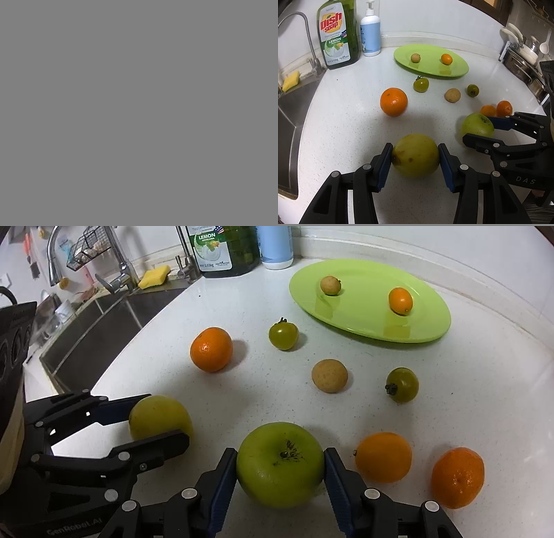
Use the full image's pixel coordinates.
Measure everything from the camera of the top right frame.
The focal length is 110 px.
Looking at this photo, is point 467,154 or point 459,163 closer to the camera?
point 459,163

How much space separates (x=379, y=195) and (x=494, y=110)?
0.743ft

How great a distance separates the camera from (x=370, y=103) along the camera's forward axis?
0.18m

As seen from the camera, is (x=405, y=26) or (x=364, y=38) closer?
(x=364, y=38)

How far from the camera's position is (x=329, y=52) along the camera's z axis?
0.669 feet

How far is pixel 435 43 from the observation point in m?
0.40

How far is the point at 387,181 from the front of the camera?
112 mm

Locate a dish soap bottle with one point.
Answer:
[338, 30]

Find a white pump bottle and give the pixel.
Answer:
(370, 39)

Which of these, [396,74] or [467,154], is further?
[396,74]

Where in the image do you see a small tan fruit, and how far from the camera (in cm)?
[415, 58], 26.4 cm

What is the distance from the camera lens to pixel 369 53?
0.29 meters

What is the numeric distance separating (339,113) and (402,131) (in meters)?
0.12

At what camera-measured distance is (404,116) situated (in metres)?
0.17

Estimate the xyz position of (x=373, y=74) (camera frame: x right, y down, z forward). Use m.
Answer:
(-0.098, -0.087, 0.239)

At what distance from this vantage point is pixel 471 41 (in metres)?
0.43

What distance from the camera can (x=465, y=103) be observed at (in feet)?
0.69

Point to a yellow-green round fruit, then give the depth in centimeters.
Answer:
[415,154], 9.3 centimeters

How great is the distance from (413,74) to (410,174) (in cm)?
21.8

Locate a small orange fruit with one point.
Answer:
(446, 58)

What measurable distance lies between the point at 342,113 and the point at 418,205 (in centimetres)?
17.9

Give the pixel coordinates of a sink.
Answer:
(282, 125)

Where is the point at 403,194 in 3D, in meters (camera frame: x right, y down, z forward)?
(-0.014, 0.094, 0.104)
